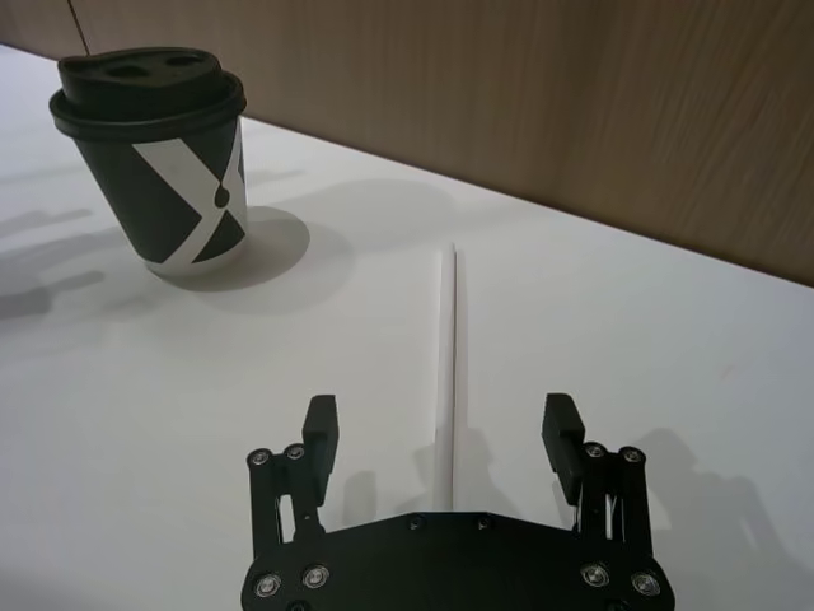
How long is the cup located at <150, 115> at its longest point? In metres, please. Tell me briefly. Along its longest axis, the cup located at <150, 115> measures 0.116 m.
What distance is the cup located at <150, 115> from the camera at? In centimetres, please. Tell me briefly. The camera is separated from the cup located at <150, 115> by 22.0 cm.
